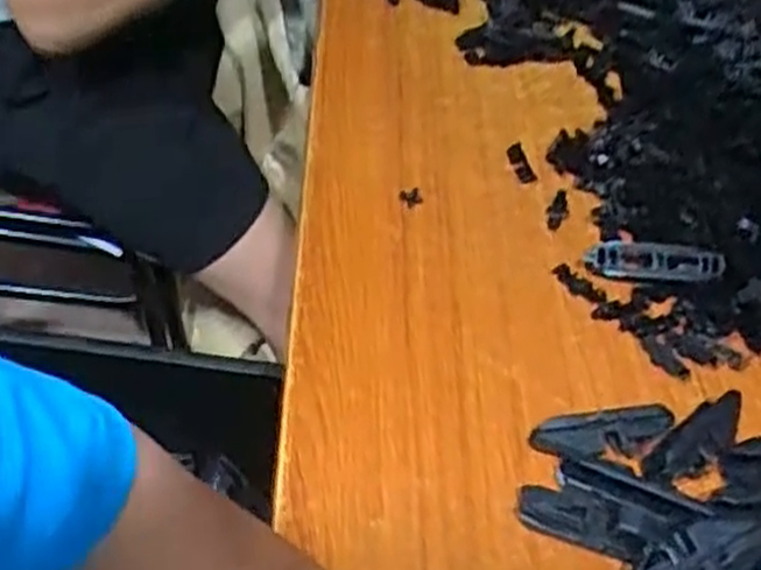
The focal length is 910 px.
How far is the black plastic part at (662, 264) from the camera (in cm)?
54.6
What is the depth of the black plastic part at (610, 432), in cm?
45.2
